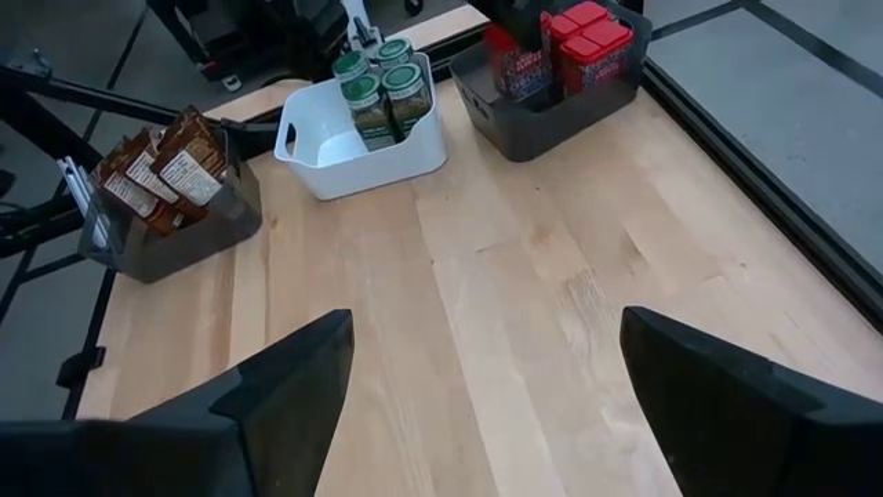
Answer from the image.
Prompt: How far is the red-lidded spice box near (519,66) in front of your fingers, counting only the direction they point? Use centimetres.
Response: 41.8

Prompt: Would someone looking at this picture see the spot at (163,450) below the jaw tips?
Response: Yes

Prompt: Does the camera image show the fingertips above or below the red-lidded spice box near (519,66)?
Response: Below

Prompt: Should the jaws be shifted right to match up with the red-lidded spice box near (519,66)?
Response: Yes

